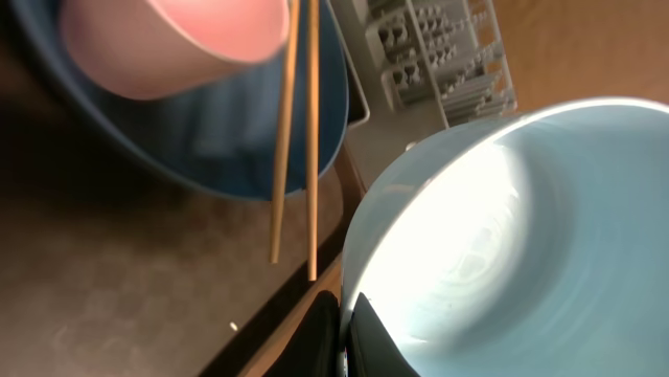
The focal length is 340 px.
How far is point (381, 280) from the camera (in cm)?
12.4
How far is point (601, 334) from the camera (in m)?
0.123
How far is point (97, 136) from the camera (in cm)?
16.5
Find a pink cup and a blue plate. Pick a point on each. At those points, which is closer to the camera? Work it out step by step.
Pink cup: pixel (152, 47), depth: about 12.6 cm
Blue plate: pixel (199, 134), depth: about 20.7 cm
Compare the depths: 12.6 < 20.7
Answer: pink cup
